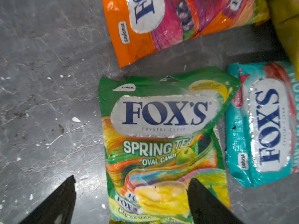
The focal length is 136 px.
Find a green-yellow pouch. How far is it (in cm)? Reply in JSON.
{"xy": [164, 142], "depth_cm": 11.7}
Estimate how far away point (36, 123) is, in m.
0.151
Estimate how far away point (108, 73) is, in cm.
15.0
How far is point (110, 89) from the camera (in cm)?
13.2
